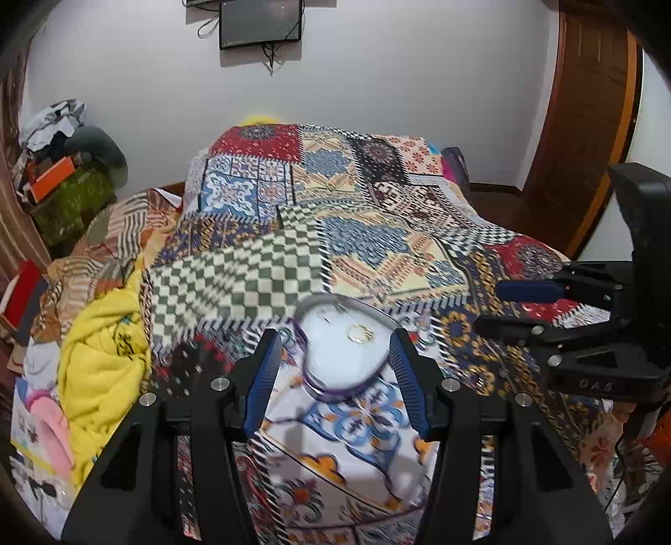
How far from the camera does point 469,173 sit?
168.9cm

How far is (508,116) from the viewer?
4.407ft

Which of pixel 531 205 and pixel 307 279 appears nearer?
pixel 307 279

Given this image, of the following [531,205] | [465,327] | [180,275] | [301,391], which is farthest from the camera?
[531,205]

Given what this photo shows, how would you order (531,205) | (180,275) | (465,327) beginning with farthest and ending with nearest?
(531,205) → (180,275) → (465,327)

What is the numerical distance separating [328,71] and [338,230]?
1.209 m

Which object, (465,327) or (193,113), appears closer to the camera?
(465,327)

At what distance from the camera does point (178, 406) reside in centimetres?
6.4

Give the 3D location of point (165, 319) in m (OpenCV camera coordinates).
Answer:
(-0.217, 0.062, 0.270)

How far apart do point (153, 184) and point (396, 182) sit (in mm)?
1449

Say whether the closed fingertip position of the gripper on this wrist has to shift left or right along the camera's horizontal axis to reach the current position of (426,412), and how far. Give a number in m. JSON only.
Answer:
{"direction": "right", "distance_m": 0.028}

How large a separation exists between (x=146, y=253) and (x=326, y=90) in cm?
120.7

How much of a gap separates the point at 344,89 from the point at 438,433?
58.55 inches

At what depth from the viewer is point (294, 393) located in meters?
0.210

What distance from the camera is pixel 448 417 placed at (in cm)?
6.4

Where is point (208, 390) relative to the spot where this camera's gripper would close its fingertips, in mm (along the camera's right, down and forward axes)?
(-42, 5, -61)

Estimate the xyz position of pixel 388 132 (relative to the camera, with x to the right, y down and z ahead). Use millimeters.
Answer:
(313, -830, 1379)

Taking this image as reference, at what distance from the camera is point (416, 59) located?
1038mm

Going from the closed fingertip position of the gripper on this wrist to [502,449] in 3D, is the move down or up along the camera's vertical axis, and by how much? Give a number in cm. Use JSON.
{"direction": "down", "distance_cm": 2.0}

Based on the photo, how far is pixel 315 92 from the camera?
112.8 centimetres

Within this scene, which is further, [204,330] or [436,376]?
[204,330]

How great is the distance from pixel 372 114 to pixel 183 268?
137.6 cm

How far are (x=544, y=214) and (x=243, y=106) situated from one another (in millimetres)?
2254

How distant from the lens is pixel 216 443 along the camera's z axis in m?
0.050

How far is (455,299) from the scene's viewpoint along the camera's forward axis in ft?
0.925

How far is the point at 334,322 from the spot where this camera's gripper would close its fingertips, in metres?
0.117

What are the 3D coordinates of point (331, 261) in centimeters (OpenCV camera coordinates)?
(-0.6, -1.0, 30.1)
